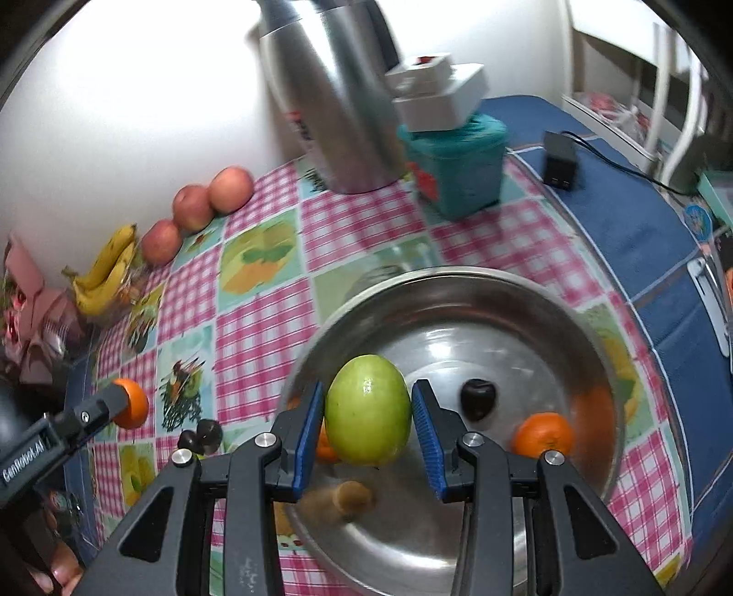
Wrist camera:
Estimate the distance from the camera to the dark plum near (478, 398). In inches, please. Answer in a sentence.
The dark plum near (478, 398) sits about 6.1 inches away.

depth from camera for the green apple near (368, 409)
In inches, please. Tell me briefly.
Looks like 4.0 inches.

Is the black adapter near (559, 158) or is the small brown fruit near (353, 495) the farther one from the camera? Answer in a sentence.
The black adapter is further.

